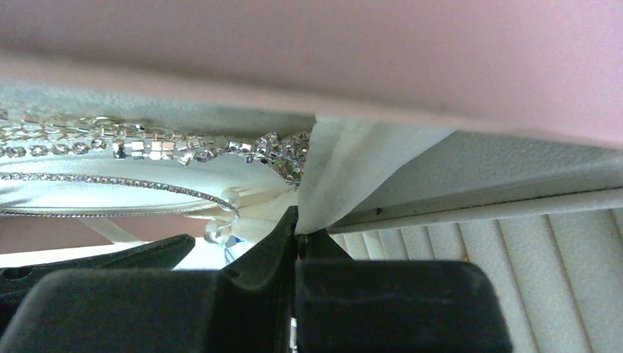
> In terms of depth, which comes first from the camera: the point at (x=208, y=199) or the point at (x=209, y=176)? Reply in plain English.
The point at (x=209, y=176) is nearer.
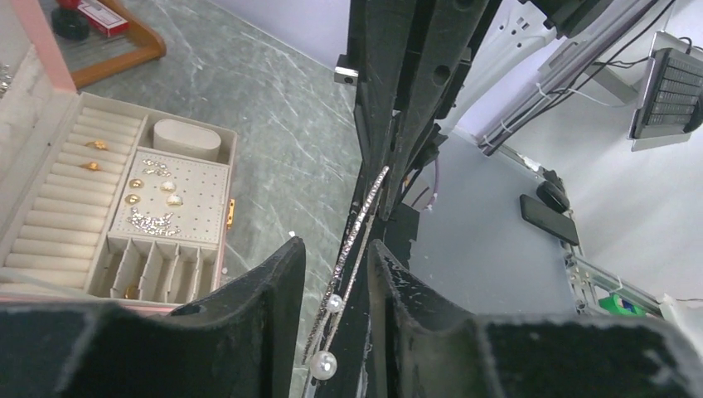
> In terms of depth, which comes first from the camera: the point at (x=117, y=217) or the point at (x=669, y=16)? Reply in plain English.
The point at (x=117, y=217) is nearer.
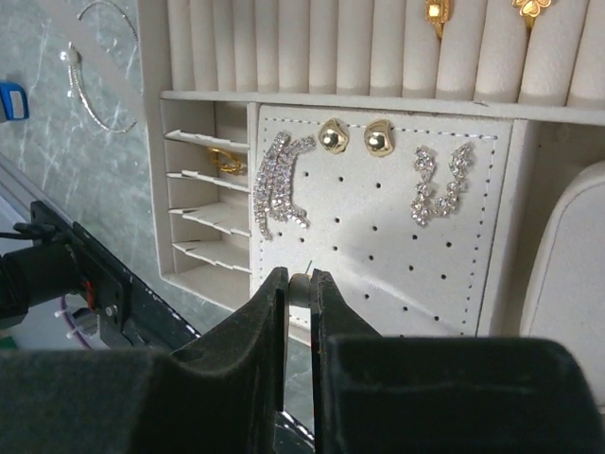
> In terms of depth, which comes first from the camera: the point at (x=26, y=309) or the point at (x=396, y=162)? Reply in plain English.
The point at (x=396, y=162) is nearer.
